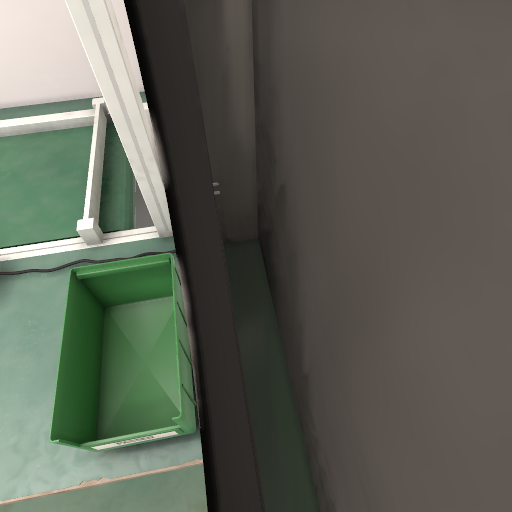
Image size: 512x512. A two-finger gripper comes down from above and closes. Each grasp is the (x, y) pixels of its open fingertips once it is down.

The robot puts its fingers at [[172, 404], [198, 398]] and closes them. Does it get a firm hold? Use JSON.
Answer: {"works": false, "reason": "off_balance"}

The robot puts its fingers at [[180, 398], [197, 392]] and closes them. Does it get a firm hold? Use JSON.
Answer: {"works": false, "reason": "off_balance"}

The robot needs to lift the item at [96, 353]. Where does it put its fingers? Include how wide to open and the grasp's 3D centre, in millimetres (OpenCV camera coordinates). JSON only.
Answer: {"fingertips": [[168, 319], [191, 314]], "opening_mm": 33, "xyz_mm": [-108, 87, 522]}

